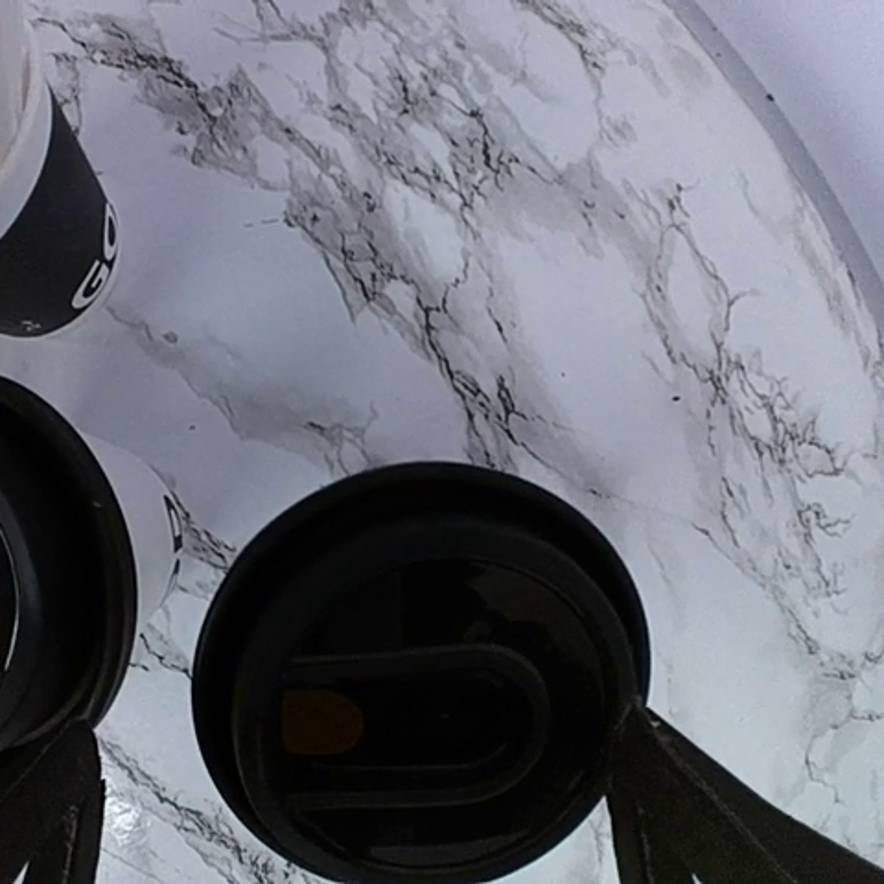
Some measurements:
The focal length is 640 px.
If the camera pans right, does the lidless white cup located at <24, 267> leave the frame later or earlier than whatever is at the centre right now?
earlier
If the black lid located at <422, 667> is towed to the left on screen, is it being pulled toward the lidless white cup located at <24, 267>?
yes
